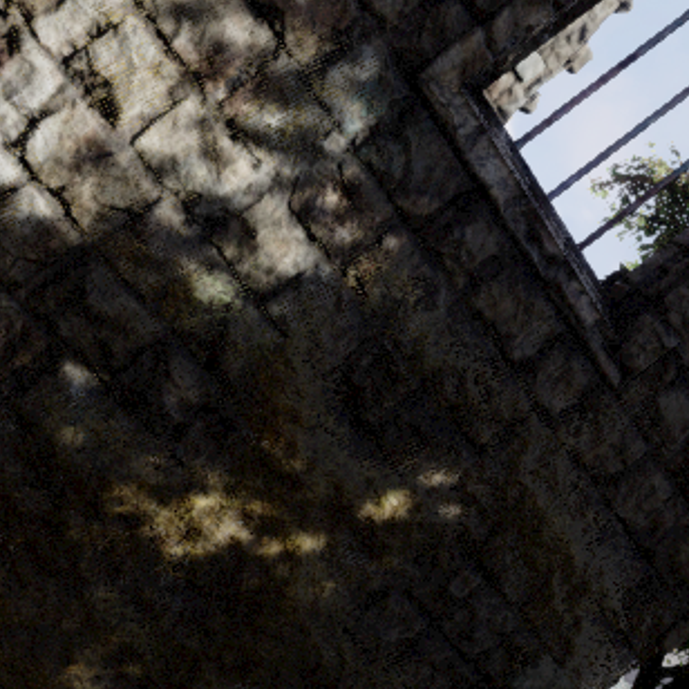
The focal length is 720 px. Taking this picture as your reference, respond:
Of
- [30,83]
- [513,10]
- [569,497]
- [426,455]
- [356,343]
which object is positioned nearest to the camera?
[30,83]

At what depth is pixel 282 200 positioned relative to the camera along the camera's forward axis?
3344 millimetres

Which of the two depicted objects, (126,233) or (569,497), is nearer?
(126,233)

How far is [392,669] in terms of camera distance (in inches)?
182

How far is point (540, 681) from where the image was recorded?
4890 mm

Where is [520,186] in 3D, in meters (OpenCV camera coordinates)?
(0.89, -0.81, 3.55)

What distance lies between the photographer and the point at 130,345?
136 inches

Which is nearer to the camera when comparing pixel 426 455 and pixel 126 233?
pixel 126 233

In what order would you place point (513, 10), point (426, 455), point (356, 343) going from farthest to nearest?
point (426, 455) > point (356, 343) > point (513, 10)

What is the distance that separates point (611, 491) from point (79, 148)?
354 cm

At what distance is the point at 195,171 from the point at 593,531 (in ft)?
10.4

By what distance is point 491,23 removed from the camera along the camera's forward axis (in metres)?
3.15

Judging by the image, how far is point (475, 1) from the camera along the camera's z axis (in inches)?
125

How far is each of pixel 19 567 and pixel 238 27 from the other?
2.86m

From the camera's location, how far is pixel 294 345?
3.64 m

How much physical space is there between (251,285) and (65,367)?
0.96 m

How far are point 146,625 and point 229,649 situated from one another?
0.49 m

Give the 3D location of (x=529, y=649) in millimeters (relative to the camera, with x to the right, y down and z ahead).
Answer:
(1133, 1829, 4794)

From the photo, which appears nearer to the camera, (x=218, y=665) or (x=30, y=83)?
(x=30, y=83)

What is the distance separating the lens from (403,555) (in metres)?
4.30

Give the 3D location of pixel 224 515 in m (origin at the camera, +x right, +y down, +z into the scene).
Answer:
(-0.63, 0.86, 3.93)

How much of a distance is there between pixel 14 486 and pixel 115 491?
0.47 meters

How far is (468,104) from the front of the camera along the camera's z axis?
332cm
